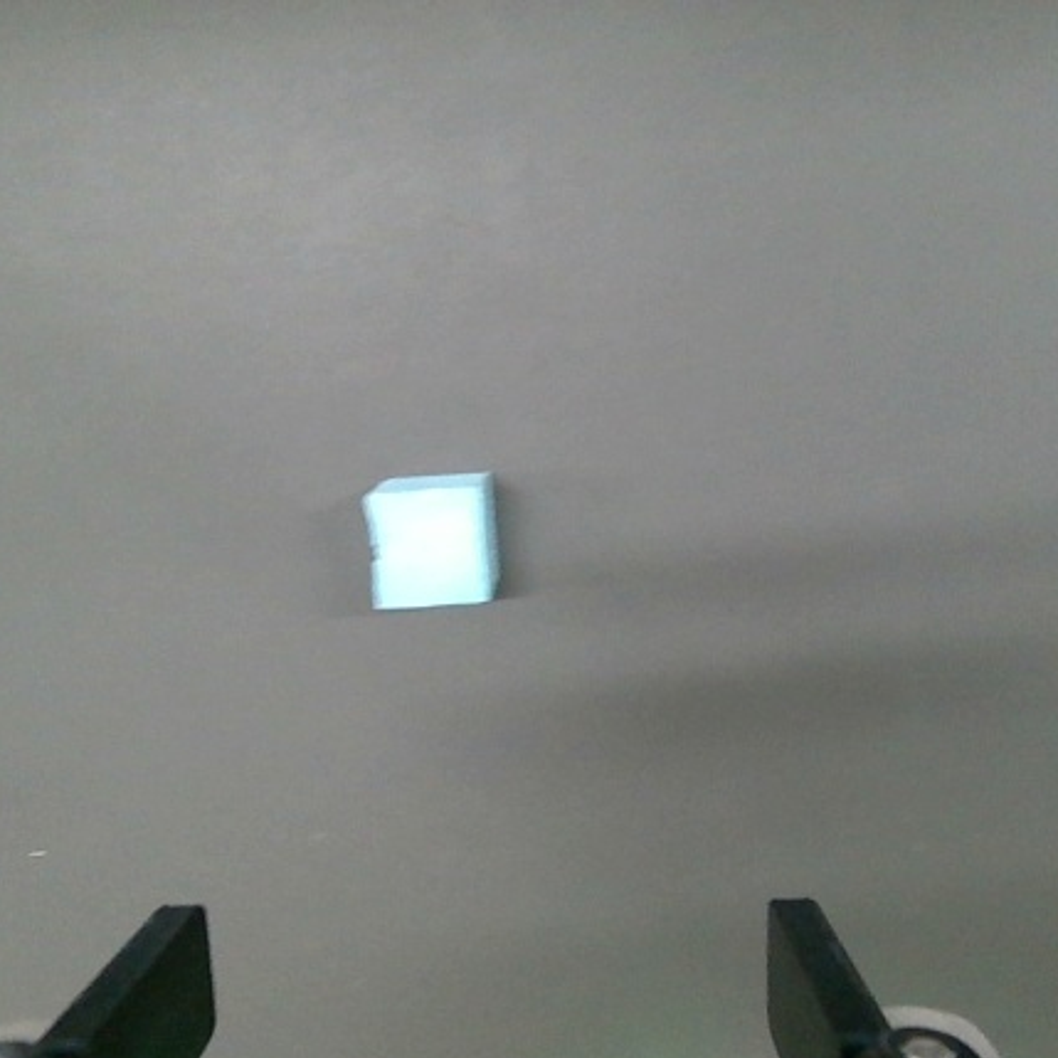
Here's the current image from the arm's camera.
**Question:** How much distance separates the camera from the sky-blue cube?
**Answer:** approximately 497mm

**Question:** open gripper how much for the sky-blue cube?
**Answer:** approximately 65mm

